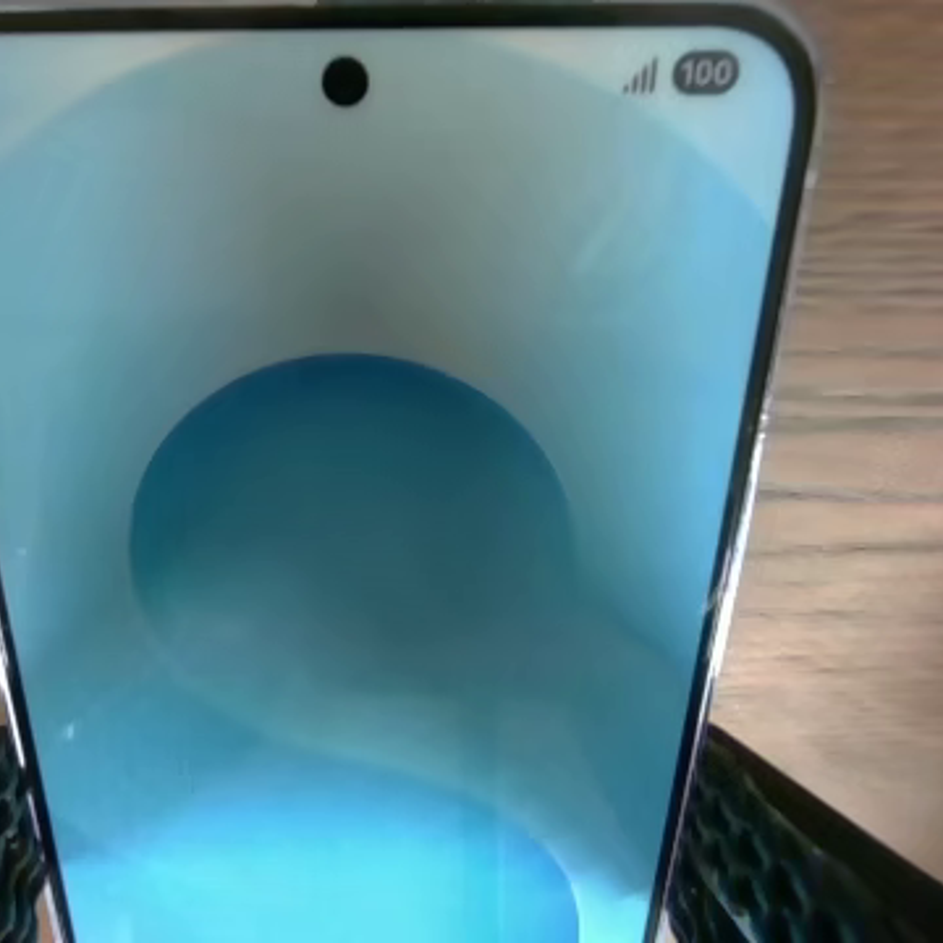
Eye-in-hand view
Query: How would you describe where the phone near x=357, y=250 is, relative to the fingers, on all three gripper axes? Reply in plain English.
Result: Head 0.0 cm to the right, 5.7 cm up and 0.2 cm forward.
